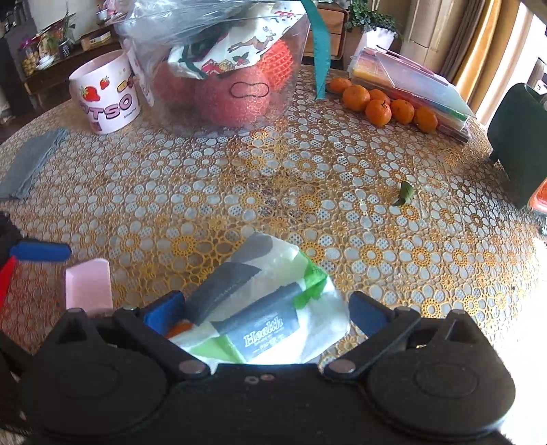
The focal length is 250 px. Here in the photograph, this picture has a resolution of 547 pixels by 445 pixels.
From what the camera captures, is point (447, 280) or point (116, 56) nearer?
point (447, 280)

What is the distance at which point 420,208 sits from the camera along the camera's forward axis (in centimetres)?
21.4

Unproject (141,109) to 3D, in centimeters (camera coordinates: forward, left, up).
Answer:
(29.2, 17.5, 17.2)

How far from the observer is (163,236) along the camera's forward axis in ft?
0.63

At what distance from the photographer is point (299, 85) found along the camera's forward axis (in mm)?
322

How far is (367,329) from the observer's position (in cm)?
10.7

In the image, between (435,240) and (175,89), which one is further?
(175,89)

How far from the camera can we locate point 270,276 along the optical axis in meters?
0.11

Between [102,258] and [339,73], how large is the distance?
42.6 cm

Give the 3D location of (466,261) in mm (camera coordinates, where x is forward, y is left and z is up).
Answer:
(186, -187, -25)

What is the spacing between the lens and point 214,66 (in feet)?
0.64

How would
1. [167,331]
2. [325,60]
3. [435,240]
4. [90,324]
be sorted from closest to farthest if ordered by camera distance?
[90,324] → [167,331] → [325,60] → [435,240]

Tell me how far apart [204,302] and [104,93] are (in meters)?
0.28

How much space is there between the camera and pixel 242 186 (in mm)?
220

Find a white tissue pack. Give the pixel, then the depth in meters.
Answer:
(263, 308), 0.106 meters

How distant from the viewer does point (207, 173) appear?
0.748 feet

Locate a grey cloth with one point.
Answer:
[31, 161]

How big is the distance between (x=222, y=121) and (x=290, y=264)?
20.0 cm

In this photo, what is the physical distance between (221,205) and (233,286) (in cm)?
11.0
